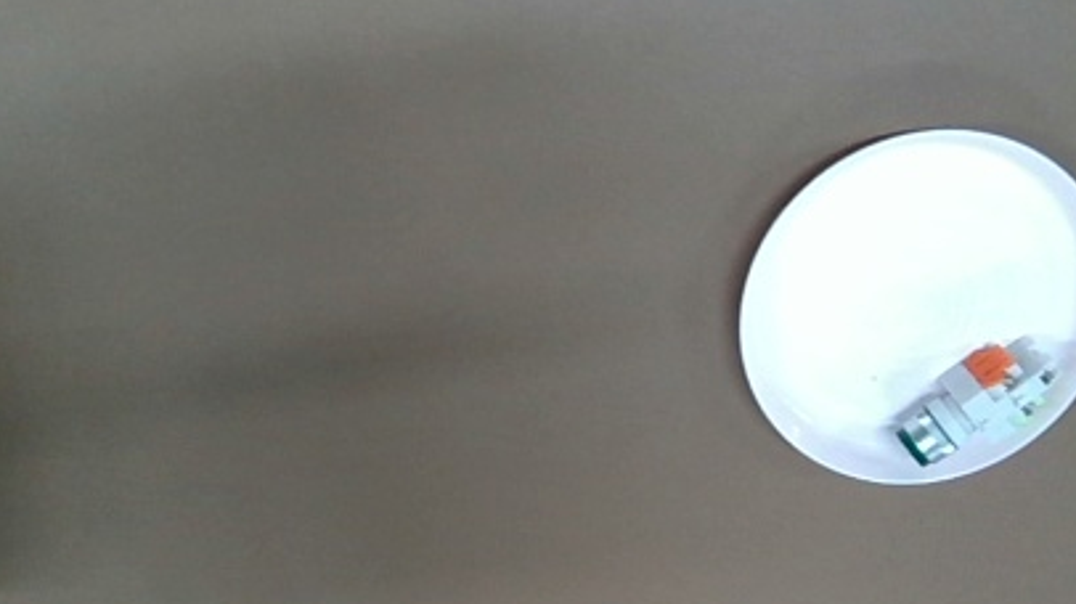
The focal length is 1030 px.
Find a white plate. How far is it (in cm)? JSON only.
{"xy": [936, 245], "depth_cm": 50.8}
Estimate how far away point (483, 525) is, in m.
0.573
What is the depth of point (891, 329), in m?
0.526
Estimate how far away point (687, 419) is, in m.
0.548
